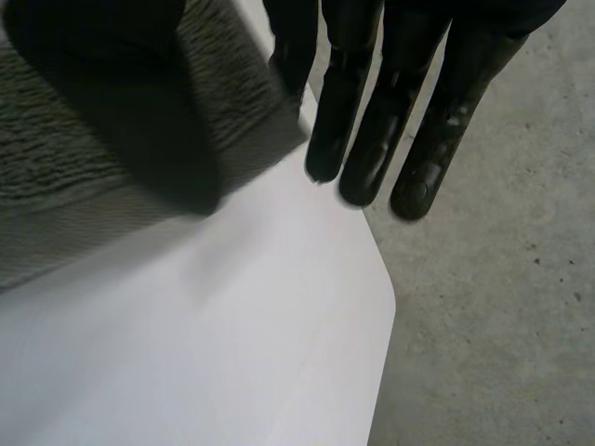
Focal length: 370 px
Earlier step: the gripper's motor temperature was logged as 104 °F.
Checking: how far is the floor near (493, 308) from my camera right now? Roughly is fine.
approx. 57 cm
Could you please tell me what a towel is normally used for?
Drying or wiping things.
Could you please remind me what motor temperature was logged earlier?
The motor temperature was logged as 104 °F.
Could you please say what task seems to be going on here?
The gripper seems to be handling a piece of fabric over a white surface.
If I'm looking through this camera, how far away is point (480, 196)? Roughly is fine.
approx. 52 cm
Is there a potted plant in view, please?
No, there isn't.
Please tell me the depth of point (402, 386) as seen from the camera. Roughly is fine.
approx. 67 cm
